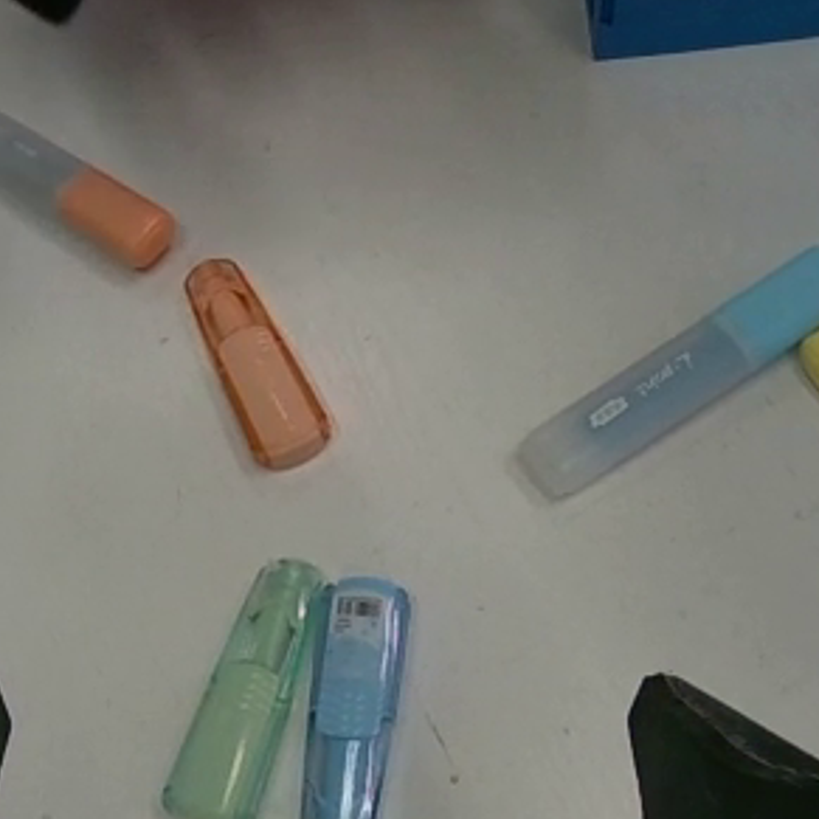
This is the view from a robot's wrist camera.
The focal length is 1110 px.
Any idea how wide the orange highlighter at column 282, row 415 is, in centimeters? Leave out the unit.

2.5

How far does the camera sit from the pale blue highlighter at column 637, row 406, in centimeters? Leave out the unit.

34.0

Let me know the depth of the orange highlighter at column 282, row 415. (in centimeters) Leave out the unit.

35.3

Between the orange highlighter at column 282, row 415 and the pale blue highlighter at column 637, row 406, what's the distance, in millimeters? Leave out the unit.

111

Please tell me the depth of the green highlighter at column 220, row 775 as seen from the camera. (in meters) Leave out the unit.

0.311

